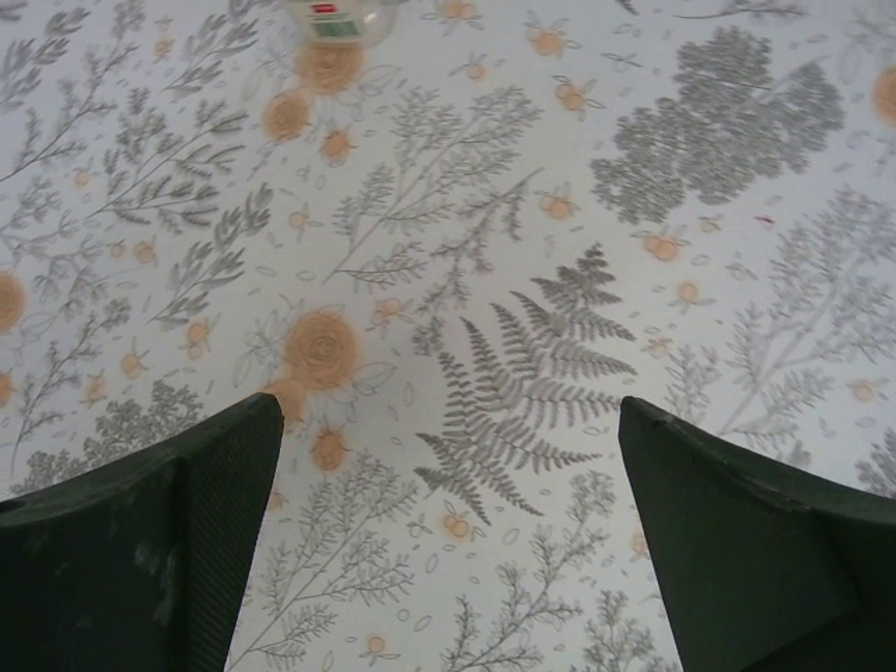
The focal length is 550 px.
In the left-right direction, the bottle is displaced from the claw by 0.07m to the left.
